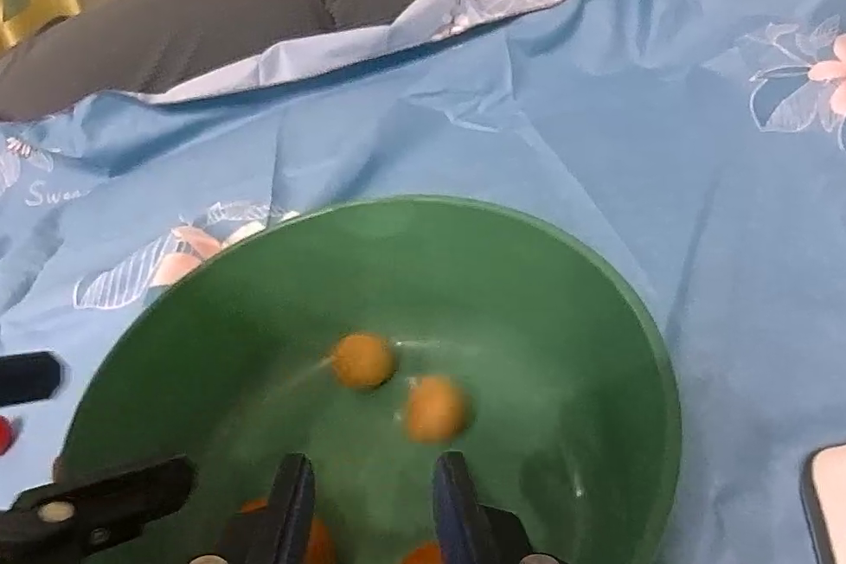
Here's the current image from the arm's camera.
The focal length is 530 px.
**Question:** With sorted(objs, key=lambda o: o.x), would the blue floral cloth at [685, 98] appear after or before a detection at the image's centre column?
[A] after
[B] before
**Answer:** A

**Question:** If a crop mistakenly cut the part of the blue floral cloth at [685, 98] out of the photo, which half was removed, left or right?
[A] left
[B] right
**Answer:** B

